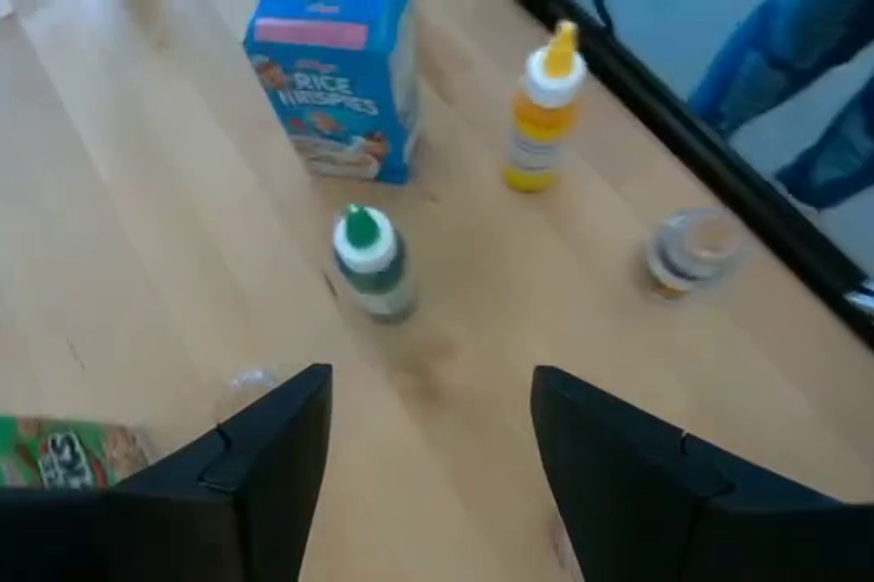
Q: Picture this frame reflected across its horizontal center line. On which side of the yellow-capped bottle @ (539,84), right or left, does the small green-capped bottle @ (374,267) land?
a: right
b: left
A: b: left
Q: In 'from the camera, the small green-capped bottle @ (374,267) is on the ___ of the yellow-capped bottle @ (539,84)', which option is incorrect, left or right?
a: left
b: right
A: b: right
